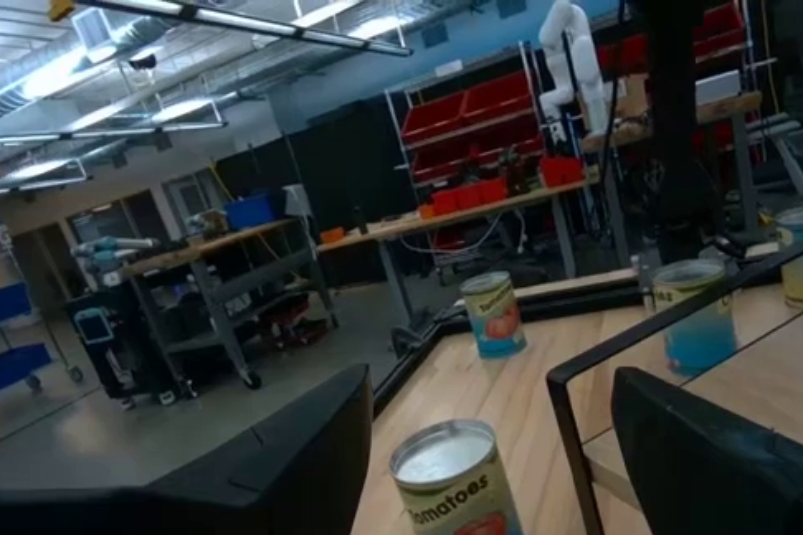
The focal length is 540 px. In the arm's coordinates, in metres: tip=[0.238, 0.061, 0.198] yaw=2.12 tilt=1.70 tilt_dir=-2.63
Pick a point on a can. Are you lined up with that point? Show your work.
Can: pixel (456, 506)
Where the gripper would land if lowered straight down: below the picture
Offset right in the picture ≈ -0.045 m
Offset up in the picture ≈ 0.168 m
Picture right, in the arm's axes = (cos(yaw), sin(yaw)) = (cos(2.12), sin(2.12)) = (-0.522, 0.853)
Picture up, in the arm's axes = (-sin(yaw), cos(yaw)) = (-0.853, -0.522)
Move = offset right × picture right + offset up × picture up = -0.045 × (-0.522, 0.853) + 0.168 × (-0.853, -0.522) = (-0.120, -0.126) m
New position = tip + move = (0.238, 0.061) + (-0.120, -0.126) = (0.118, -0.065) m
Length of the move = √((-0.120)² + (-0.126)²) = 0.174 m
Lined up (within 0.02 m)? 0.174 ≥ 0.02, so no
